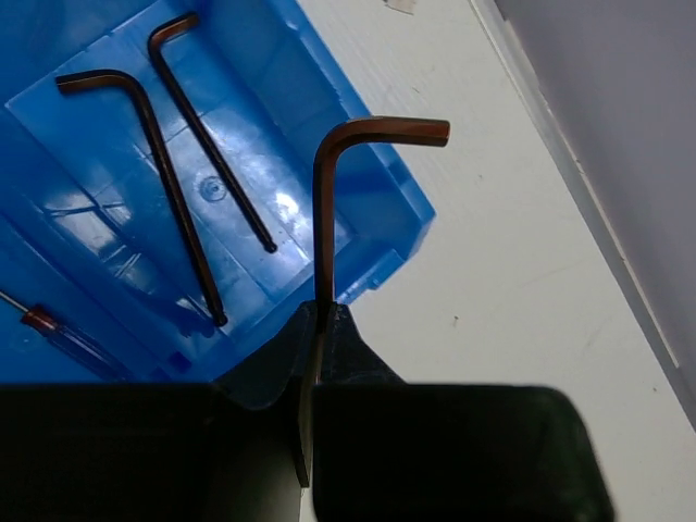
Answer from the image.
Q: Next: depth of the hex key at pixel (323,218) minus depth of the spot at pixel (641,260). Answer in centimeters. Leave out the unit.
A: -32.8
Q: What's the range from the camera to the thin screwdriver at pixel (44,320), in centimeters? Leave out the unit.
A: 26.0
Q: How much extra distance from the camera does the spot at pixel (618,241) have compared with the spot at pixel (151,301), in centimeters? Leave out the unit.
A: 15.7
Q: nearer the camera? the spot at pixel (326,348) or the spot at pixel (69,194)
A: spot at pixel (326,348)
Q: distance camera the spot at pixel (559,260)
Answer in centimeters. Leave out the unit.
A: 41.0
